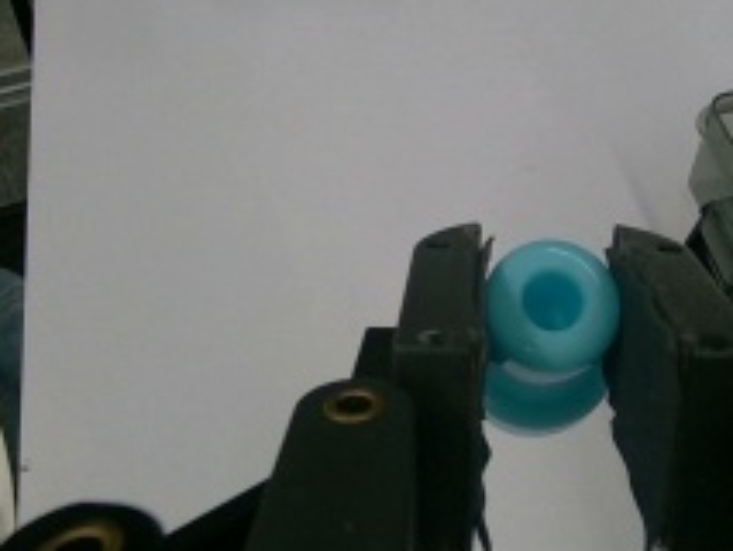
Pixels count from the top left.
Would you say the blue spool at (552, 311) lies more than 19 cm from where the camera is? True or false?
False.
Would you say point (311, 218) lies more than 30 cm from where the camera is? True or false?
False.
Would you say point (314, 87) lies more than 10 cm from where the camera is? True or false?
True.
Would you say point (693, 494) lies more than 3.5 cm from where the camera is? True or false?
True.
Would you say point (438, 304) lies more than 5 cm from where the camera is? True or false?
True.
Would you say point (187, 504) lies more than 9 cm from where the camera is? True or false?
True.
